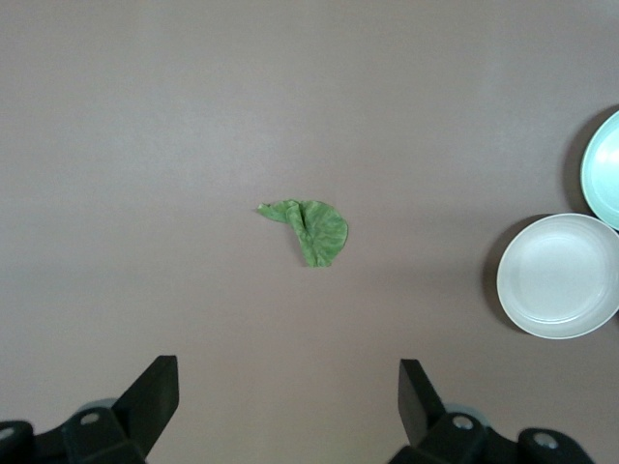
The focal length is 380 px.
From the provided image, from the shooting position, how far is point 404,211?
0.591m

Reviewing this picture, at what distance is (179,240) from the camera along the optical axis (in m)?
0.619

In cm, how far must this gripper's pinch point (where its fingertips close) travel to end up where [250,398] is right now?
54.9

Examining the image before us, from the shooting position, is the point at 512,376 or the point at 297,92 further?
the point at 512,376

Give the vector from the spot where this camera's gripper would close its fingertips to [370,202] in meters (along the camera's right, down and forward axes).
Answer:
(0.102, -0.115, 0.428)

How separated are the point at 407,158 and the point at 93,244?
0.536 m

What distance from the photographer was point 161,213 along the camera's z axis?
61.3cm

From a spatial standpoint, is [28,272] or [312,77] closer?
[312,77]

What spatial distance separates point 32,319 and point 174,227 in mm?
315

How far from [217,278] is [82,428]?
53.4 centimetres

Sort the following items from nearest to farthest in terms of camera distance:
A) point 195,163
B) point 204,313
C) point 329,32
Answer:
point 329,32
point 195,163
point 204,313

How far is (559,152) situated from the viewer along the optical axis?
22.21 inches

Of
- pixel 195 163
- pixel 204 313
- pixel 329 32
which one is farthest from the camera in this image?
pixel 204 313

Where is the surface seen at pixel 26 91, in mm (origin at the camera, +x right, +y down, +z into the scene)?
(-457, -232, 595)

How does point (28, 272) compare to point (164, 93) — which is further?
point (28, 272)

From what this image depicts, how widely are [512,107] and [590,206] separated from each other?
7.31 inches

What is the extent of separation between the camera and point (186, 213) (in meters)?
0.611

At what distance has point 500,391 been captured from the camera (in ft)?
2.055

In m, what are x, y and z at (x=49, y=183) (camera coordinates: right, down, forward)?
(-0.435, -0.088, 0.616)

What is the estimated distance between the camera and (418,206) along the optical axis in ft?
1.932

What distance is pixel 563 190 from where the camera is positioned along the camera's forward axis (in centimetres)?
57.2

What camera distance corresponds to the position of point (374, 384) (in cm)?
63.8

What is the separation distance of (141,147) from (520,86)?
591 mm

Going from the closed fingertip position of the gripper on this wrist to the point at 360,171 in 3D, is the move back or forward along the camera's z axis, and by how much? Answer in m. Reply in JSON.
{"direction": "forward", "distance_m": 0.421}

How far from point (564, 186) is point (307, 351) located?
0.485 m

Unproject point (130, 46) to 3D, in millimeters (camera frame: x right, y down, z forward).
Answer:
(-283, -293, 575)

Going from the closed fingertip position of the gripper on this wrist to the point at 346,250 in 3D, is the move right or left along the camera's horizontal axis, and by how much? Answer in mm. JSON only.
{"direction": "right", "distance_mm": 65}
